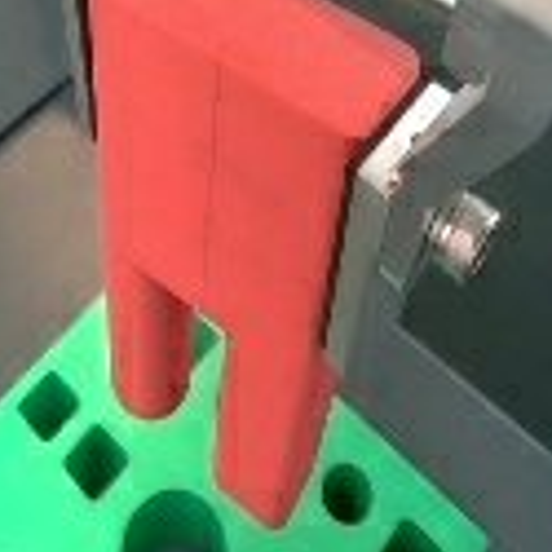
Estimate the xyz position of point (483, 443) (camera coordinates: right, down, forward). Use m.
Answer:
(0.125, 0.077, 0.432)

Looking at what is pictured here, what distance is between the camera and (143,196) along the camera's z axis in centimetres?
14.4

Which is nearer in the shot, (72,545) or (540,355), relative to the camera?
(72,545)

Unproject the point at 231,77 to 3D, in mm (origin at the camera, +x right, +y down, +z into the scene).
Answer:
(-8, -25, 117)

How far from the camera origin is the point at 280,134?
0.382 feet

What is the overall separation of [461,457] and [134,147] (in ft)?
1.101

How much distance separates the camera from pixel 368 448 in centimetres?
36.8

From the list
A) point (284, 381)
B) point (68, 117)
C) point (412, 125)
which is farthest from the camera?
point (68, 117)

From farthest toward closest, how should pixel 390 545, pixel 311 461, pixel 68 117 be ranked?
pixel 68 117
pixel 390 545
pixel 311 461

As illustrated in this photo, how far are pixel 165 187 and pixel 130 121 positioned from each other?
12 mm

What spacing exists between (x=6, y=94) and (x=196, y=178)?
47.0 centimetres

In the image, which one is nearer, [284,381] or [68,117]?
[284,381]

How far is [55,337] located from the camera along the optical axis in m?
0.445

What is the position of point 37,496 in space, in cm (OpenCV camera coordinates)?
(-12.2, 8.5, 33.7)

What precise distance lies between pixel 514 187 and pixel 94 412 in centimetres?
24.2

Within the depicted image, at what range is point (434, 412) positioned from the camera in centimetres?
44.0

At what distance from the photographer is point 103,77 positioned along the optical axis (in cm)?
13.5

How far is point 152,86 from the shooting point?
12.9cm

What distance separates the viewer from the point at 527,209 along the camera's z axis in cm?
38.7

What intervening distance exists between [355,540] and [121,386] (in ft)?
0.625

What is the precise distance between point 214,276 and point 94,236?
370 millimetres

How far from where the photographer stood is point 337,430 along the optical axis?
371 millimetres

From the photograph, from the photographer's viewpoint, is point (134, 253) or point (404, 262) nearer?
point (404, 262)
